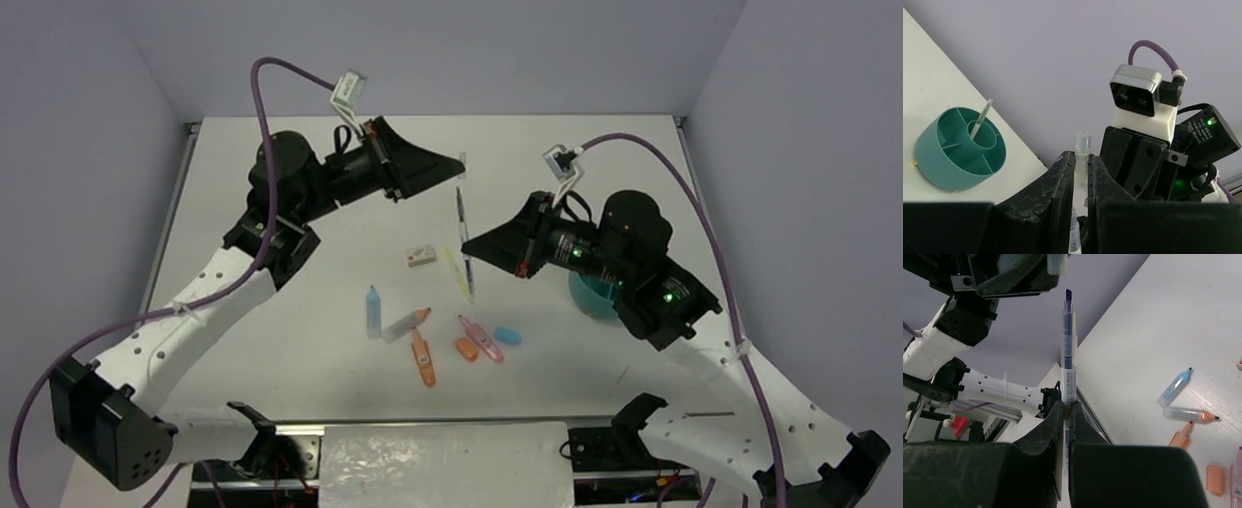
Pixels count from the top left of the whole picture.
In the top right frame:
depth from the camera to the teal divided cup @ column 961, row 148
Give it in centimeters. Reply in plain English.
Close to 50.6 cm.
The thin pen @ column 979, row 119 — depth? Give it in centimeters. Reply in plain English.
Depth: 51.9 cm.
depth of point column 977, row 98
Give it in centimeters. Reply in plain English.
Point column 977, row 98 sits about 74.4 cm away.
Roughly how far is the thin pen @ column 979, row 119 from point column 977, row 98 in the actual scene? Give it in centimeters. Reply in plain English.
Straight line: 24.8 cm.
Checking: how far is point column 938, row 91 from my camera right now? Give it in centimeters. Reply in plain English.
65.0 cm from the camera.
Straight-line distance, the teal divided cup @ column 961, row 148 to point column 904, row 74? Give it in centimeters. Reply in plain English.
Approximately 23.9 cm.
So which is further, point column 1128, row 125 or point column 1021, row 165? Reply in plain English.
Point column 1021, row 165 lies farther out.
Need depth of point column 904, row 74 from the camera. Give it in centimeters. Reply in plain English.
About 60.3 cm from the camera.
